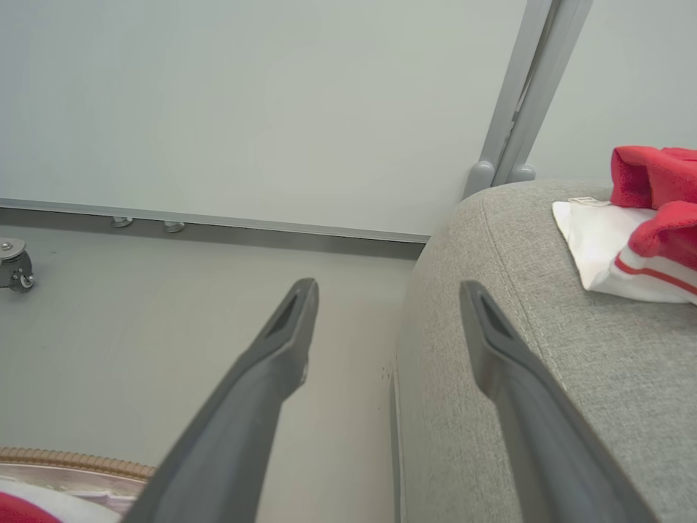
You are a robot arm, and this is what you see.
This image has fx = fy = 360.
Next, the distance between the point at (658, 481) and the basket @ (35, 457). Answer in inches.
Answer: approximately 17.2 inches
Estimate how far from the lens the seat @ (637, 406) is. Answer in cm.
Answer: approximately 14.0 centimeters
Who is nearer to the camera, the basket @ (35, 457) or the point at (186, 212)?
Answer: the basket @ (35, 457)
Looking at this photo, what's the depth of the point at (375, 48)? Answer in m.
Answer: approximately 0.503 meters
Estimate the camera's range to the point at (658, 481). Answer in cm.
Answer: approximately 11.8 centimeters
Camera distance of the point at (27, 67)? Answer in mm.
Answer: approximately 555 millimeters
